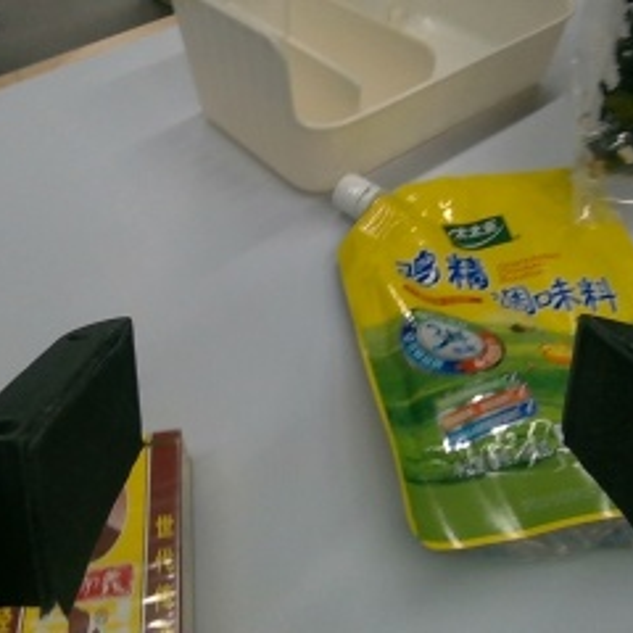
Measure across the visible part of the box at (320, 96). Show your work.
Actual span ≈ 20.2 cm
Edges: (199, 96), (515, 96)
Span in pixels = 515 - 199 = 316 px
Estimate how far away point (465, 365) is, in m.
0.213
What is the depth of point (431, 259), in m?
0.273
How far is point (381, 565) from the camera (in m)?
0.196
